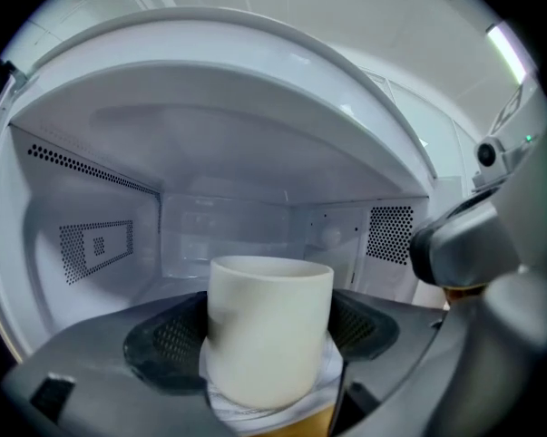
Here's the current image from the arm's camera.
**Is it the case that the cup seen at (x=269, y=303) lies farther from the camera than point (x=296, y=242)? (Y/N)**
N.

**From where this photo was taken, how far away is point (x=159, y=290) (mm)?**
179 millimetres.

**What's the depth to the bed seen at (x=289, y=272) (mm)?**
Can't see any bed.

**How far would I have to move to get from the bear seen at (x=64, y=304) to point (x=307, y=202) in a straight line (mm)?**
Not in frame.

